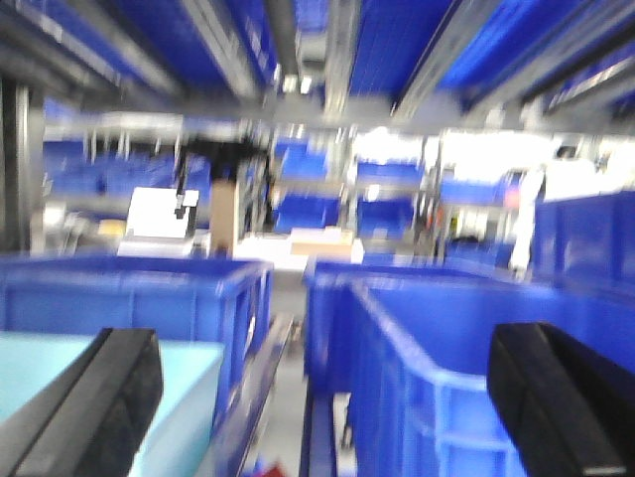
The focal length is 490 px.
The camera's distance to the spot at (379, 268) comes out to 0.931 metres.
The camera's distance to the spot at (399, 112) comes out to 1.119 metres.
The camera's distance to the spot at (602, 130) comes out to 1.167 metres.
The camera's distance to the spot at (548, 122) comes out to 1.155 metres.
